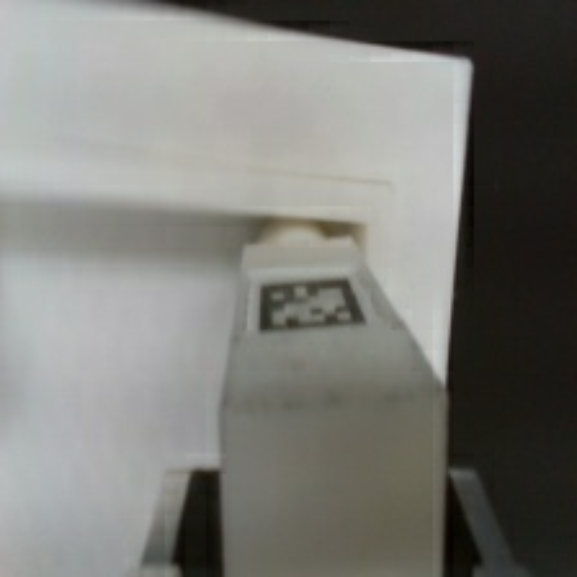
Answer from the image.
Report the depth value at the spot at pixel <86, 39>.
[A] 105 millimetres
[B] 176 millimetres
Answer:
A
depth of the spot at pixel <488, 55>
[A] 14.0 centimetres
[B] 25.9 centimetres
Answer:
A
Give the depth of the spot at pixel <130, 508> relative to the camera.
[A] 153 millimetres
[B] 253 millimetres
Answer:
A
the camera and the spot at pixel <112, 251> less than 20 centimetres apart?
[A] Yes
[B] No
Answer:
A
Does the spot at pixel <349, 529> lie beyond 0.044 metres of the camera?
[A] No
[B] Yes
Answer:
B
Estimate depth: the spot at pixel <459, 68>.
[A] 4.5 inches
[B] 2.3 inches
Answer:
A
